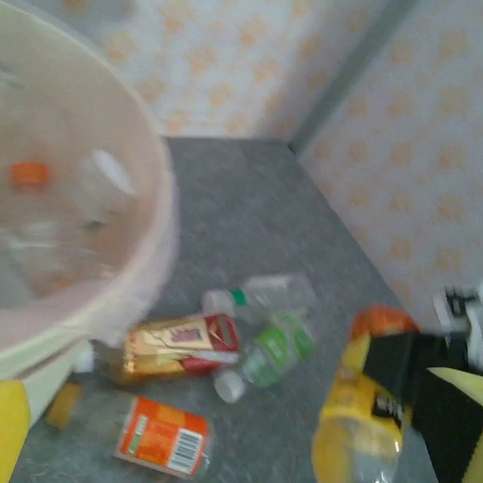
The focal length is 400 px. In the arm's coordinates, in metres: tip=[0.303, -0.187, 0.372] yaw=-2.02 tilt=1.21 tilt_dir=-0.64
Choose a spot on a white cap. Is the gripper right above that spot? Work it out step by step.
White cap: at (230, 387)
Spot straight below the gripper: below the image
Error right in the image ≈ 0.164 m
Error up in the image ≈ 0.136 m
Image right, in the arm's axes = (cos(yaw), sin(yaw)) = (cos(-2.02), sin(-2.02)) = (-0.434, -0.901)
Image up, in the arm's axes = (-sin(yaw), cos(yaw)) = (0.901, -0.434)
Move = error right · image right + error up · image up = 0.164 · (-0.434, -0.901) + 0.136 · (0.901, -0.434) = (0.051, -0.207) m
Target = tip + move = (0.303, -0.187) + (0.051, -0.207) = (0.354, -0.394) m
Length of the move = √(0.051² + (-0.207)²) = 0.213 m
Lined up (within 0.02 m)? 0.213 ≥ 0.02, so no
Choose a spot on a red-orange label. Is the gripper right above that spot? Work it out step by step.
Red-orange label: at (165, 438)
Spot straight below the gripper: below the image
Error right in the image ≈ 0.087 m
Error up in the image ≈ 0.070 m
Image right, in the arm's axes = (cos(yaw), sin(yaw)) = (cos(-2.02), sin(-2.02)) = (-0.434, -0.901)
Image up, in the arm's axes = (-sin(yaw), cos(yaw)) = (0.901, -0.434)
Move = error right · image right + error up · image up = 0.087 · (-0.434, -0.901) + 0.070 · (0.901, -0.434) = (0.025, -0.109) m
Target = tip + move = (0.303, -0.187) + (0.025, -0.109) = (0.328, -0.296) m
Length of the move = √(0.025² + (-0.109)²) = 0.112 m
Lined up (within 0.02 m)? 0.112 ≥ 0.02, so no
